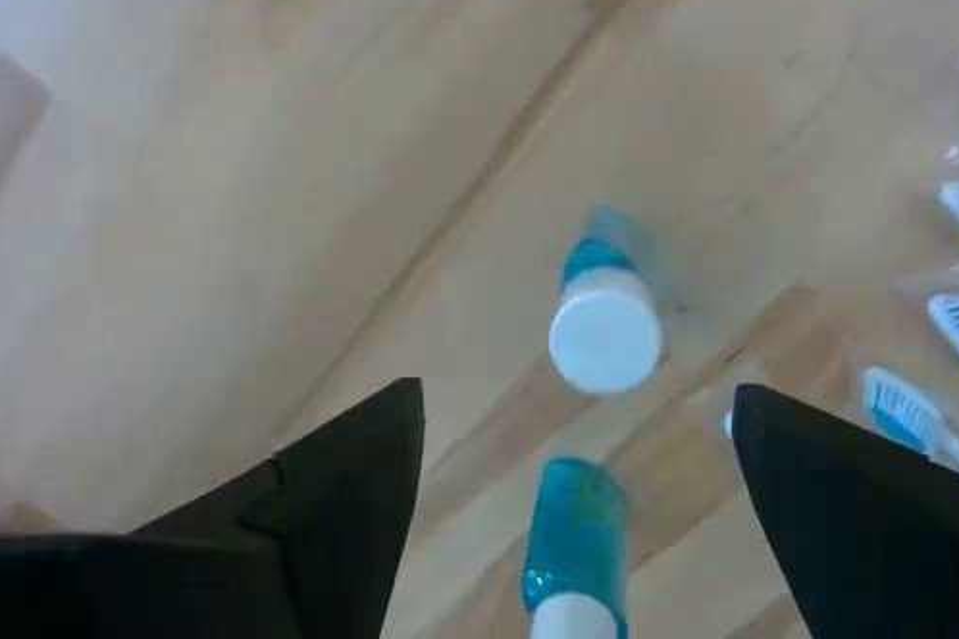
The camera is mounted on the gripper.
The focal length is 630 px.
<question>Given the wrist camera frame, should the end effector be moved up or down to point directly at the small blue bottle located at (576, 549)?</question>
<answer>Seen from the hand camera, aiming at the small blue bottle located at (576, 549) calls for a shift down.</answer>
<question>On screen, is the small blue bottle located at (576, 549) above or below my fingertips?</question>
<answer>The small blue bottle located at (576, 549) appears below the fingertips in the image.</answer>
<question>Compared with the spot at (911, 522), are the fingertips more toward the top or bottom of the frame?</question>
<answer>The fingertips are nearer the top of the frame than the spot at (911, 522).</answer>
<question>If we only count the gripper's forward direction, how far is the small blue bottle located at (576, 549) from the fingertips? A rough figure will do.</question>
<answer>In the pointing direction, the distance still to close between the jaws and the small blue bottle located at (576, 549) is 6 centimetres.</answer>
